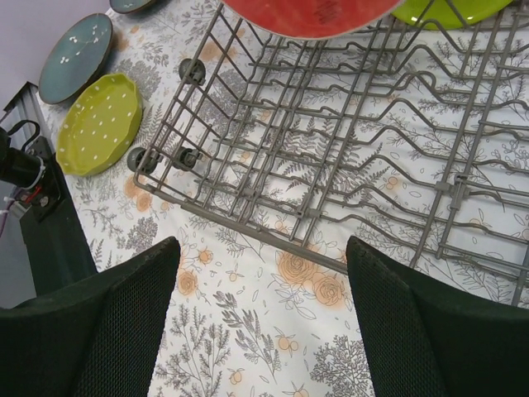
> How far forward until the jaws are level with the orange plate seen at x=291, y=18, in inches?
approx. 8.2 in
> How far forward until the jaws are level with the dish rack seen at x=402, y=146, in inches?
approx. 6.6 in
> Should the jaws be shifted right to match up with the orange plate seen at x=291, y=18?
yep
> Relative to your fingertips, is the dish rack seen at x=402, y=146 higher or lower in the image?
higher
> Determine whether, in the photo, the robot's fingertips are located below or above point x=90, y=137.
below
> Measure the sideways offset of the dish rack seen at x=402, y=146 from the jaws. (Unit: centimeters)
right: 13.7 cm
